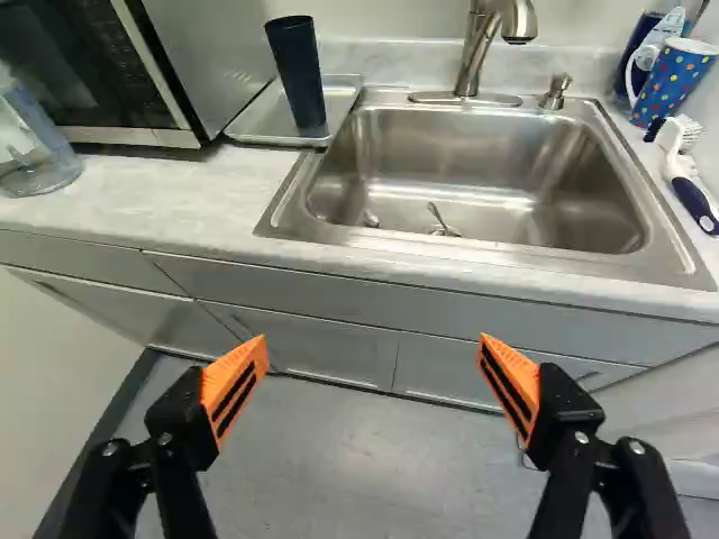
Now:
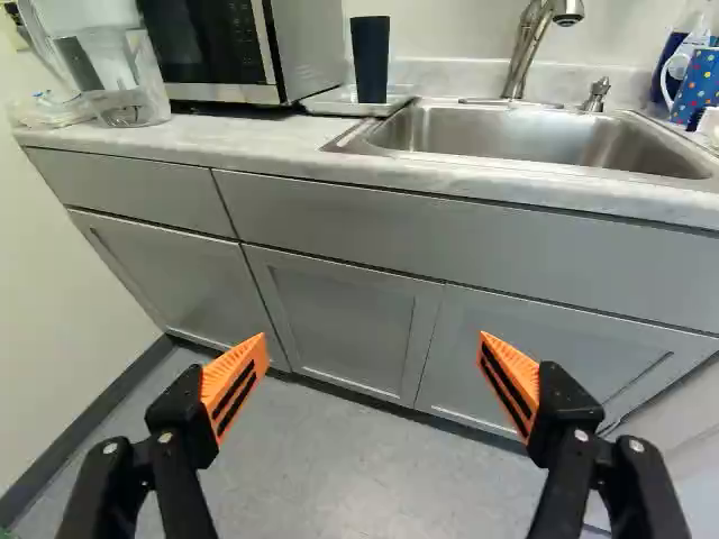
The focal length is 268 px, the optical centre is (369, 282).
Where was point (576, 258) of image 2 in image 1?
[510, 322]
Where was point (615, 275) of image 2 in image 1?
[544, 333]
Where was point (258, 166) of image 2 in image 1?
[192, 251]
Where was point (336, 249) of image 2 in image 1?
[292, 306]
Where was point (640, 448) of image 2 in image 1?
on the gripper
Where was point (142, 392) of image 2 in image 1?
[140, 405]
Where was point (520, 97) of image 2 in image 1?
[475, 94]
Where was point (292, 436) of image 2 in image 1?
[287, 425]
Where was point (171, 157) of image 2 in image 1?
[96, 239]
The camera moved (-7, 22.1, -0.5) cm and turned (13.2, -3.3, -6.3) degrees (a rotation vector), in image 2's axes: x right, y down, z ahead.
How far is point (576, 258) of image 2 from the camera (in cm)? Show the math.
Same point in image 1: (510, 322)
Lens distortion: small
With the camera's turn undone = (510, 322) rotated by (-13.2, 3.3, 6.3) degrees = (532, 409)
Parallax in y = 409 − 258 = 151 px
Pixels from centre = 409 − 282 = 127 px
Depth = (focal length × move down − pixels from centre × move ahead) / parallax = (268 × 22.1 − 127 × (-0.5)) / 151 = (5922.8 − (-63.5)) / 151 = 5986.3 / 151 = 39.6 cm
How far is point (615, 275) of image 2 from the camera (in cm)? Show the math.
Same point in image 1: (544, 333)
Lens distortion: small
With the camera's turn undone = (544, 333) rotated by (-13.2, 3.3, 6.3) degrees = (572, 428)
Parallax in y = 428 − 275 = 153 px
Pixels from centre = 428 − 282 = 146 px
Depth = (focal length × move down − pixels from centre × move ahead) / parallax = (268 × 22.1 − 146 × (-0.5)) / 153 = (5922.8 − (-73)) / 153 = 5995.8 / 153 = 39.2 cm
